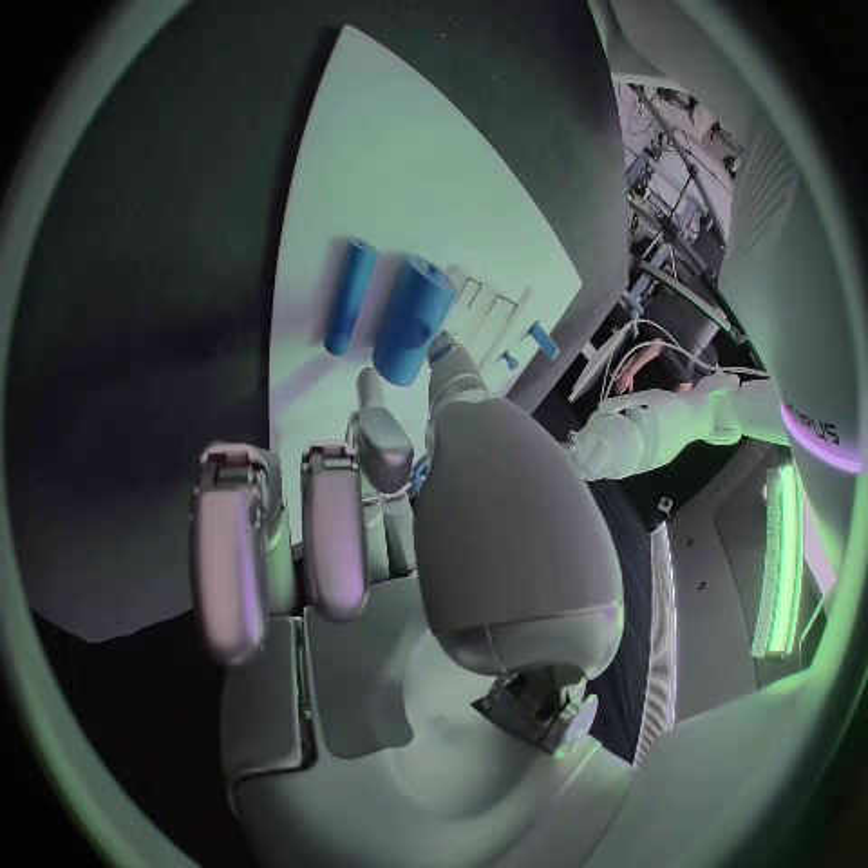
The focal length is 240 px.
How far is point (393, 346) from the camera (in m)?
0.132
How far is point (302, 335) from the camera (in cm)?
11.6
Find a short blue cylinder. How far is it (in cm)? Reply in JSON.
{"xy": [424, 297], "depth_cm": 11.4}
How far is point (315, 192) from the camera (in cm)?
7.4
